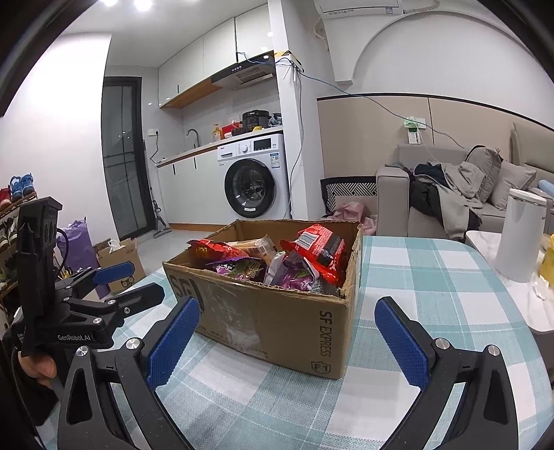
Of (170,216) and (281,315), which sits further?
(170,216)

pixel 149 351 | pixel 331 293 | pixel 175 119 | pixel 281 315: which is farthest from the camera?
pixel 175 119

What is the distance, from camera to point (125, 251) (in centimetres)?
144.2

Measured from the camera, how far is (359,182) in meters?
2.30

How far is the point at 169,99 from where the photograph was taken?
2.54m

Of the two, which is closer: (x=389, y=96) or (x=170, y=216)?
(x=389, y=96)

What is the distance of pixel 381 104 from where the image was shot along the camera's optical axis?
2.01 meters

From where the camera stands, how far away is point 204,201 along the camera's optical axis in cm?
261.8

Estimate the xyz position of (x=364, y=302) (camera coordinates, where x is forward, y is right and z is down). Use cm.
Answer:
(30.9, 14.2, 12.5)

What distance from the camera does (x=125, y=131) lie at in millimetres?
2306

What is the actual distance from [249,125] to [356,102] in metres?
1.31

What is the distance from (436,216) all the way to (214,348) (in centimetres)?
156.3

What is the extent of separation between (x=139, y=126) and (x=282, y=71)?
230.1 cm

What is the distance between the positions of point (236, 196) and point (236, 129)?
0.80 meters

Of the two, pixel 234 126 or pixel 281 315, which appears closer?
pixel 281 315

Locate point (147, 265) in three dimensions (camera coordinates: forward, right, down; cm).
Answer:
(195.2, -139.0, 41.0)

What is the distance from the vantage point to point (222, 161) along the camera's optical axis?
7.226 ft

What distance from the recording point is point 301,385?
186 millimetres

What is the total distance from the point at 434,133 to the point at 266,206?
85.22 inches

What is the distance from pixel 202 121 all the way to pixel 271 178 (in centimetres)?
183.7

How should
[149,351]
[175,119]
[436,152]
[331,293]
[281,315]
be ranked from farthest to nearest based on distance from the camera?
[175,119] > [436,152] > [331,293] > [281,315] > [149,351]

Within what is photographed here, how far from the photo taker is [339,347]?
16.5cm

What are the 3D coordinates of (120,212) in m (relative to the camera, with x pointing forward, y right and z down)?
(2.461, -2.250, -0.214)
